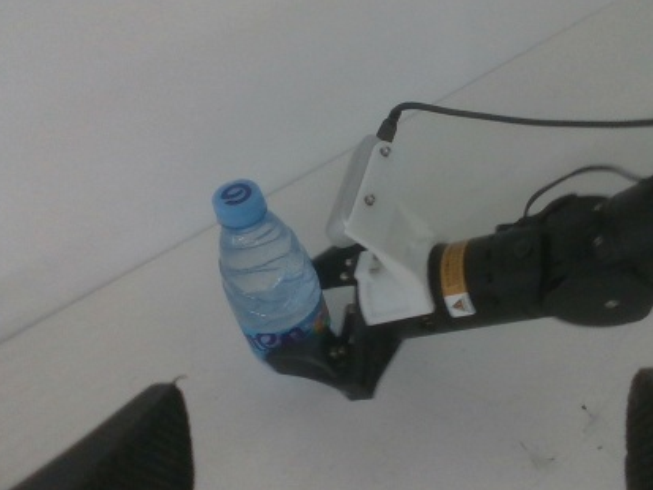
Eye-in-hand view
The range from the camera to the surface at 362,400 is 20.9 in.
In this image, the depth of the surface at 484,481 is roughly 18.3 in.
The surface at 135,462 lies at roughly 3.7 in from the camera.
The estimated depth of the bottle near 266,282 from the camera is 18.9 in.
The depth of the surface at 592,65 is 29.3 in.
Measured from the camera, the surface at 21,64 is 21.0 in away.
